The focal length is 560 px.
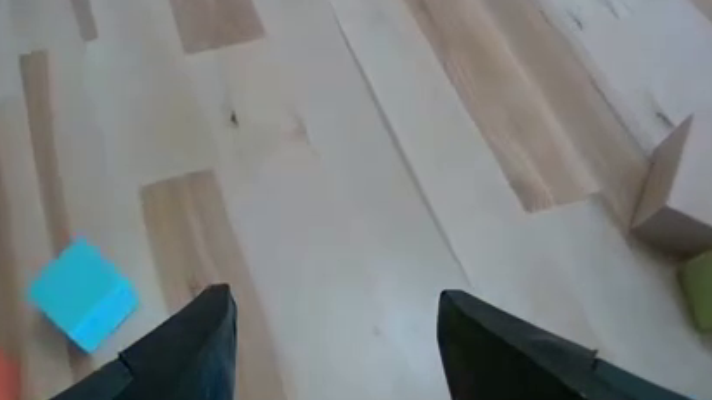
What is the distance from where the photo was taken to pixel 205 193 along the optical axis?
26.6 cm

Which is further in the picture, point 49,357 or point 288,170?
point 288,170

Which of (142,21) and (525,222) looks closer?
(525,222)

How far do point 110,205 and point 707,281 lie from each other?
0.274 meters

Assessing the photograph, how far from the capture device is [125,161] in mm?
268

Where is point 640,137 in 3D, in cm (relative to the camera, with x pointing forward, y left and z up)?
(32.0, -15.1, 3.3)

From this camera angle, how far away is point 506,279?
0.268 m

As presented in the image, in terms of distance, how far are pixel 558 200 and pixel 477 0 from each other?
139mm

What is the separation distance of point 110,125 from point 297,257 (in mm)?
120

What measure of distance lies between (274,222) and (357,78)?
10.0 cm

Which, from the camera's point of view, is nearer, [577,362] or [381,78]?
[577,362]

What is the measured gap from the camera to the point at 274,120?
0.292 meters

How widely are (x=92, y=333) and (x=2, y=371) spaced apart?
3.5 centimetres

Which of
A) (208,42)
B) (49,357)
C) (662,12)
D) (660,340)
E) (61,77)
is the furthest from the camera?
(662,12)

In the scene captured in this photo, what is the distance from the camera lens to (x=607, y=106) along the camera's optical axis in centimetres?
32.8

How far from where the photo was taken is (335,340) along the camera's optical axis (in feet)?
0.793

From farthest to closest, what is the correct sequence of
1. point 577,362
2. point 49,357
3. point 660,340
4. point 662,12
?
point 662,12, point 660,340, point 49,357, point 577,362

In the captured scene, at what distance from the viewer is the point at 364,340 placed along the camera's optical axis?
0.244m

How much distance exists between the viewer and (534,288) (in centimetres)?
26.8

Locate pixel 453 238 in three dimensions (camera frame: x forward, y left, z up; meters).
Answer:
(0.274, -0.045, -0.018)

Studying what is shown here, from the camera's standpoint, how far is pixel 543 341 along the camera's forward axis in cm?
8.2

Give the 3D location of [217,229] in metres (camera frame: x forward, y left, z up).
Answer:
(0.258, 0.065, -0.014)

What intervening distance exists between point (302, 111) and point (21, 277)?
159mm
